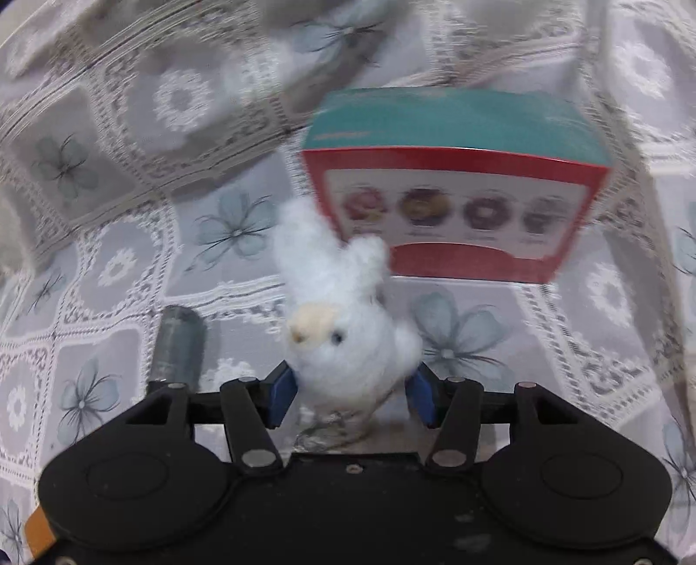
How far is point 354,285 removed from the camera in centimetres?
12.8

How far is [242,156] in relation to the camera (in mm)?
223

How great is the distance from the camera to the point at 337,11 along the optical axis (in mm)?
156

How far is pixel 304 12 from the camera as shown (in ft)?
0.507

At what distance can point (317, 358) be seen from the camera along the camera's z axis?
4.35 inches

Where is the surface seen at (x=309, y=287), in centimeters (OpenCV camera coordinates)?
(-1.9, 0.1, 13.2)

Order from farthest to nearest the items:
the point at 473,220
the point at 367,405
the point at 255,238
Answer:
the point at 255,238
the point at 473,220
the point at 367,405

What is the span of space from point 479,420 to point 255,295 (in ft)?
0.538

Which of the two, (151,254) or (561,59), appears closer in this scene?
(561,59)

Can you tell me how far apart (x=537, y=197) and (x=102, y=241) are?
13.75 inches

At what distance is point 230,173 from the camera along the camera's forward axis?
0.231 metres

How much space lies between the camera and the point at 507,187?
12.5 centimetres

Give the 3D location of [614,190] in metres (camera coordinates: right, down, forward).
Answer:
(0.174, -0.065, 0.162)

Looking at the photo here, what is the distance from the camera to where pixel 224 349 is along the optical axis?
17.9cm

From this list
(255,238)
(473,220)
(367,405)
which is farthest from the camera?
(255,238)

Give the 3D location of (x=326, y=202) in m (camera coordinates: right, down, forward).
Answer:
(-0.015, -0.040, 0.152)

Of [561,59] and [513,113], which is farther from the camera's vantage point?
[561,59]

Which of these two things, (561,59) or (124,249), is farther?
(124,249)

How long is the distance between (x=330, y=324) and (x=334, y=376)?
19 millimetres

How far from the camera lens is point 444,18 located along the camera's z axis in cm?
14.4

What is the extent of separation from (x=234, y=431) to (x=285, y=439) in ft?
0.305

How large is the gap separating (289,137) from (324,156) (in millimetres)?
115

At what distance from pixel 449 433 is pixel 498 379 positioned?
103 millimetres
